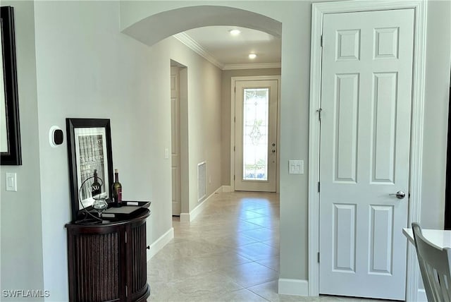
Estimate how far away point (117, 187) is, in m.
2.92
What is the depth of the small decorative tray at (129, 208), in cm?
277.1
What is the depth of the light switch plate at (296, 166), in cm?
299.2
